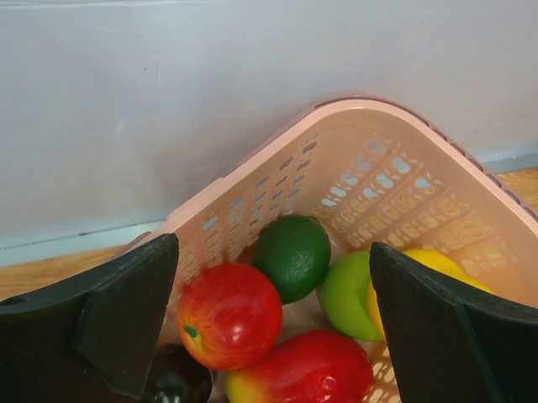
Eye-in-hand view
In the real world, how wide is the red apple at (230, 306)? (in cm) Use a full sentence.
Width-wise, the red apple at (230, 306) comes in at 7.8 cm.

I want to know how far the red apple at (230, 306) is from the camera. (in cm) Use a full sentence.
Measured from the camera, the red apple at (230, 306) is 23.6 cm away.

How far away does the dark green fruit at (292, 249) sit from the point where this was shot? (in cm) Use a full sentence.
The distance from the camera to the dark green fruit at (292, 249) is 28.2 cm.

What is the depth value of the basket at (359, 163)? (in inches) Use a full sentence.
In camera coordinates, the basket at (359, 163) has a depth of 10.2 in.

